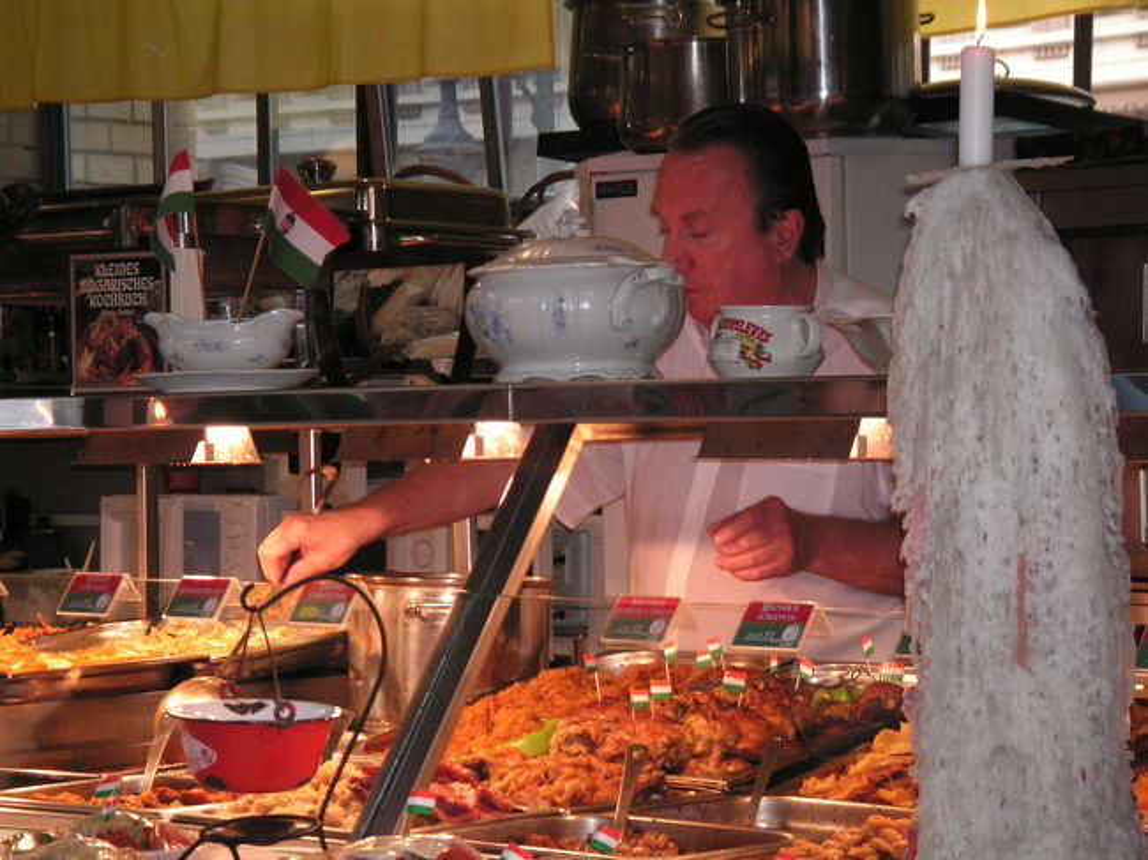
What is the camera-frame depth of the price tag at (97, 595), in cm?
442.0
